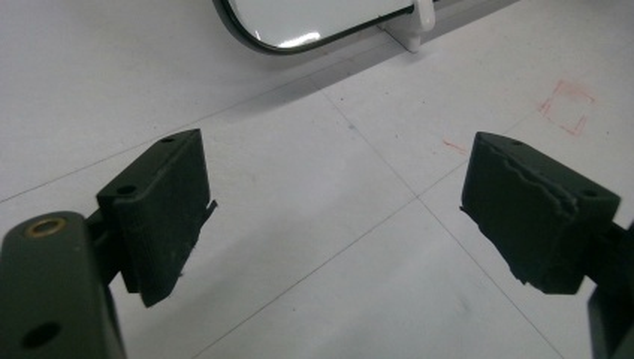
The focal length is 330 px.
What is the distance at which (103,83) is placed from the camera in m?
0.168

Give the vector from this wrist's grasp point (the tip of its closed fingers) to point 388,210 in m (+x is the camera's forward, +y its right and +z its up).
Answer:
(0.046, 0.029, -0.019)

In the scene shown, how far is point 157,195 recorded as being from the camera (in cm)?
7.0

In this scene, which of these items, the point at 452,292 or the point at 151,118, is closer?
the point at 452,292

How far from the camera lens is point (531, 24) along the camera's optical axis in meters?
0.253

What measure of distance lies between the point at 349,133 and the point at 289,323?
9.8 centimetres

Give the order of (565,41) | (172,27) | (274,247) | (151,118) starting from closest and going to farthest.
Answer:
(274,247), (151,118), (172,27), (565,41)

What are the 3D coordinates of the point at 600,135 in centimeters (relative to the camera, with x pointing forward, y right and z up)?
(20.1, 17.7, 2.8)

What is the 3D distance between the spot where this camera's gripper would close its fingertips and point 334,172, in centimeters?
5.2

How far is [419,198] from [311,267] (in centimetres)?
6.4

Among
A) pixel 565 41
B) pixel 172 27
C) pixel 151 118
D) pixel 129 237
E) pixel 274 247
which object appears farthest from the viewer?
pixel 565 41

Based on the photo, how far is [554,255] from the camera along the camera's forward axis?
7.0 cm

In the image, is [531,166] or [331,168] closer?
[531,166]

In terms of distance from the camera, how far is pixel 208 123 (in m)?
0.164

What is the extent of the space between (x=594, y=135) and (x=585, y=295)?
111mm

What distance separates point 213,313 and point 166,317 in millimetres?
16

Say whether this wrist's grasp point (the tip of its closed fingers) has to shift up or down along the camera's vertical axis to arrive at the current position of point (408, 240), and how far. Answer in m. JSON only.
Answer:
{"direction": "down", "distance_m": 0.032}

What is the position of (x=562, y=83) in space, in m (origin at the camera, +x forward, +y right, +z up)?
(0.221, 0.169, 0.067)

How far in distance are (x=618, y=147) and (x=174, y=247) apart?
252 mm

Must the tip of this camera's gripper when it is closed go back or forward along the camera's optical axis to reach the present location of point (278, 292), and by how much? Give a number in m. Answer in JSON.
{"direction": "forward", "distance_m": 0.020}

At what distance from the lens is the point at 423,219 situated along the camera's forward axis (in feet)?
0.505

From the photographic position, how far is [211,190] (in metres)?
0.145

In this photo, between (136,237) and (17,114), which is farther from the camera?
(17,114)

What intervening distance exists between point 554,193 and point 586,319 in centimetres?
11.3

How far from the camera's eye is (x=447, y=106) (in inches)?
7.65

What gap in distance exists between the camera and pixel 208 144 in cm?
15.8

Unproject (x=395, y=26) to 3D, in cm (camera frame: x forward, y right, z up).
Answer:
(21.2, 5.1, 10.1)
